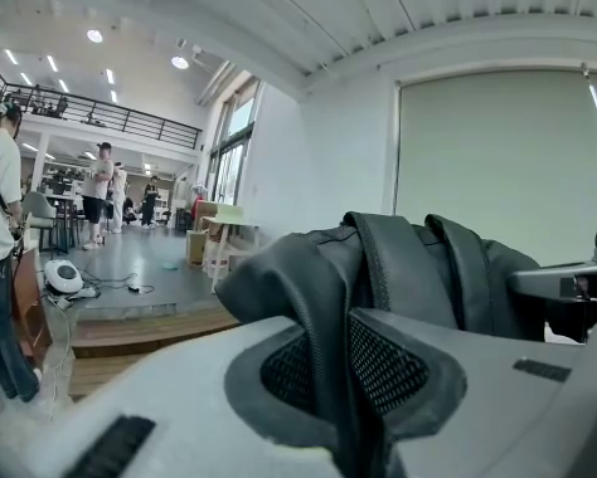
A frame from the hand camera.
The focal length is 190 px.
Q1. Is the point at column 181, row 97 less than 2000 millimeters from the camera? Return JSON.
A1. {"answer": false}

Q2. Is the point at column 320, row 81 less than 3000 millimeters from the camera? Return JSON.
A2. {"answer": true}

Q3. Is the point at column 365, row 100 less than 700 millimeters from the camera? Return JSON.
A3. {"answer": false}

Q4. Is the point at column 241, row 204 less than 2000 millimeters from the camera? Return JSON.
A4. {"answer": false}

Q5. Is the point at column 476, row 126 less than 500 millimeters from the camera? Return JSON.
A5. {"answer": false}

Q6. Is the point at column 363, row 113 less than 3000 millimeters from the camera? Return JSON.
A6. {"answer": true}

